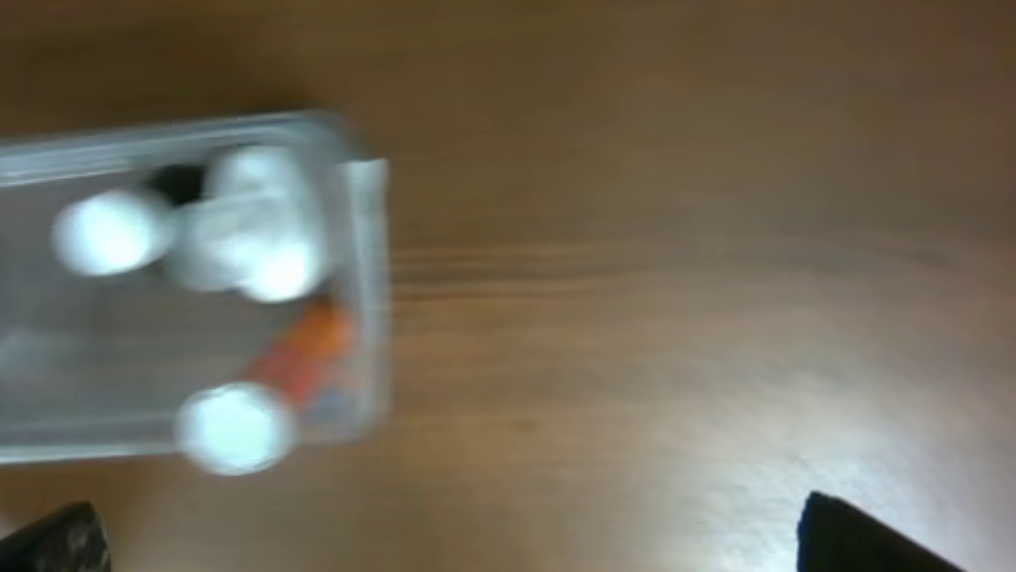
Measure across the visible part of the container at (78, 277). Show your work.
True size ≈ 19.1 cm
Endpoints: (69, 135), (91, 456)
Size in pixels = √((91 − 69)² + (456 − 135)²) = 322 px
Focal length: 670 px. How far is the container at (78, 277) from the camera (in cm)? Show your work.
Distance from the camera = focal length × true size / size in pixels = 670 × 19.1 / 322 = 39.7 cm
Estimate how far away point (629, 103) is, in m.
0.33
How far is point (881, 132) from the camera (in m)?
0.33
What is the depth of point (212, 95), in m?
0.35
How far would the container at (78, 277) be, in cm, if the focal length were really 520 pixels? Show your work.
Distance from the camera = focal length × true size / size in pixels = 520 × 19.1 / 322 = 30.8 cm
